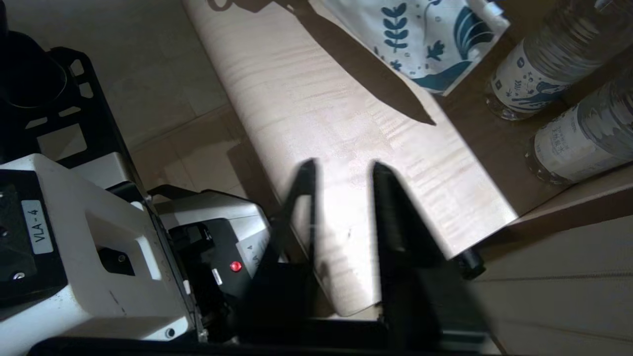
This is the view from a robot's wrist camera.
What's the camera's distance to point (539, 97)? (in cm) Roughly is fine. Spell it out.
Thirty-two centimetres.
What's the camera's distance to the pale wooden shelf seen at (317, 108)? (in cm) Roughly is fine. Spell it out.
Thirty-six centimetres.
What's the camera's distance to point (494, 170)? (in cm) Roughly is fine. Spell it out.
Thirty-five centimetres.
What's the camera's distance to point (138, 225)? (in cm) Roughly is fine. Spell it out.
Forty centimetres.
What's the camera's distance to point (358, 186)? (in cm) Roughly is fine. Spell it out.
Thirty-four centimetres.
What's the camera's distance to point (615, 298)? (in cm) Roughly is fine. Spell it out.
Fifty-four centimetres.
